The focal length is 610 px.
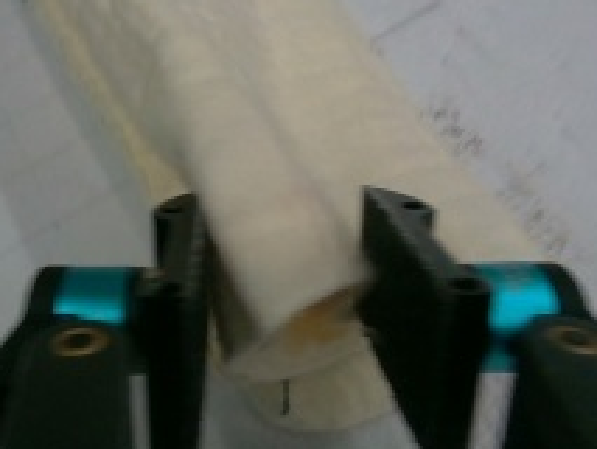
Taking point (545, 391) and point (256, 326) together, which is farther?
point (256, 326)

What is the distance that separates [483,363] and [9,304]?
11.0 centimetres

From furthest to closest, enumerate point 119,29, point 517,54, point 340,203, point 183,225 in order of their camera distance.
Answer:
point 517,54 → point 119,29 → point 340,203 → point 183,225

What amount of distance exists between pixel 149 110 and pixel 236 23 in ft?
0.098

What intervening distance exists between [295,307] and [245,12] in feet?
0.260

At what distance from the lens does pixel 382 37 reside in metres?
0.169

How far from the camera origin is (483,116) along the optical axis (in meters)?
0.155

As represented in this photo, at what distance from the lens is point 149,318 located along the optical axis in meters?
0.071

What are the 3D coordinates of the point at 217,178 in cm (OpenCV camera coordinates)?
(-1.5, -0.8, 10.6)

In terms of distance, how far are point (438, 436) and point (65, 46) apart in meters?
0.147

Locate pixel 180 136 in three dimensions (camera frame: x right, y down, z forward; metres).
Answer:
(-0.023, -0.017, 0.116)

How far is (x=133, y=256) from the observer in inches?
5.45

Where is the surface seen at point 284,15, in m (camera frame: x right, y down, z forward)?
(-0.004, -0.050, 0.146)

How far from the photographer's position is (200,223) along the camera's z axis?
0.302ft

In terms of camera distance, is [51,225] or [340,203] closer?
[340,203]

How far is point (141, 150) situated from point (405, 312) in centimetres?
8.3

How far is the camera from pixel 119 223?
14.7 cm

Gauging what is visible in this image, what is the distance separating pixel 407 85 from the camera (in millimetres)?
161

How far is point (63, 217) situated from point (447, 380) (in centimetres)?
10.9

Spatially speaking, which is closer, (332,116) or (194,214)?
(194,214)

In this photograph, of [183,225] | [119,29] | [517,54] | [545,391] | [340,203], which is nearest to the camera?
[545,391]

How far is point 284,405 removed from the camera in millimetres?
117

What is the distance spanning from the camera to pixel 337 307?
0.098m
